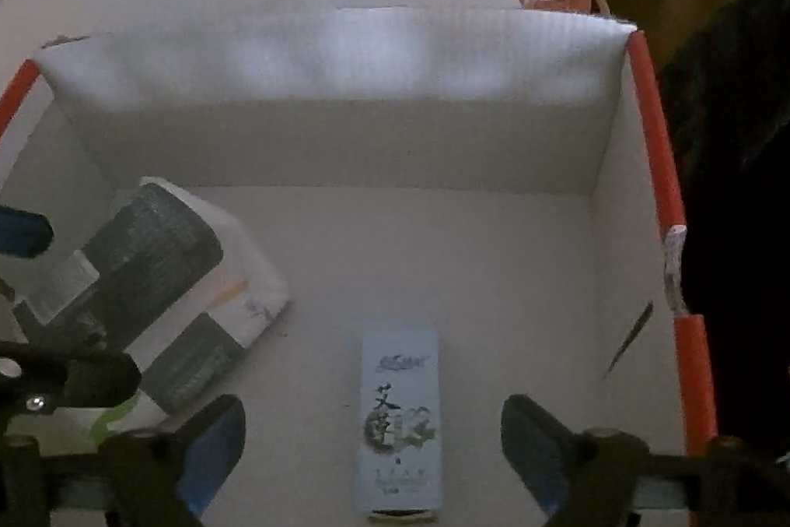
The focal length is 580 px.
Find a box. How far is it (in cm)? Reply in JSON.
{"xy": [661, 176], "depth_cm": 16.0}
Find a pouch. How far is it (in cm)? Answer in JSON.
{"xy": [171, 285], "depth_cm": 23.8}
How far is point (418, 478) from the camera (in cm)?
19.2
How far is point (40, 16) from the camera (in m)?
0.459
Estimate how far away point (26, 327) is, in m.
0.203
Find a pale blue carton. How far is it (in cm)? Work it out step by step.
Pixel: (398, 425)
Opposite edges: (360, 423), (441, 423)
Size in the image = 441 - 360 = 81 px
True size ≈ 2.9 cm
Distance from the camera = focal length · true size / size in the image = 580 · 2.9 / 81 = 20.8 cm
